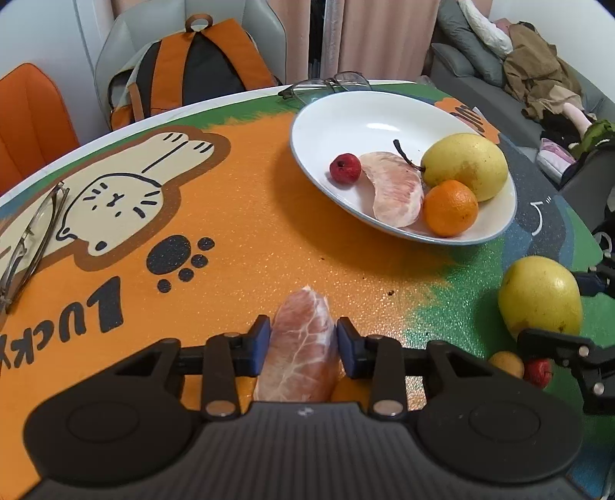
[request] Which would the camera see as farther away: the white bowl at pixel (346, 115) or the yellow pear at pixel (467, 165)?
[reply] The white bowl
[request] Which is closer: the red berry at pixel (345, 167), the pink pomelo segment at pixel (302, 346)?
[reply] The pink pomelo segment
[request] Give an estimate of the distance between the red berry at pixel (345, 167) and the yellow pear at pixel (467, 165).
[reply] Approx. 9.6cm
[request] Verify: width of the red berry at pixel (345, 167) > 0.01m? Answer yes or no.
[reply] Yes
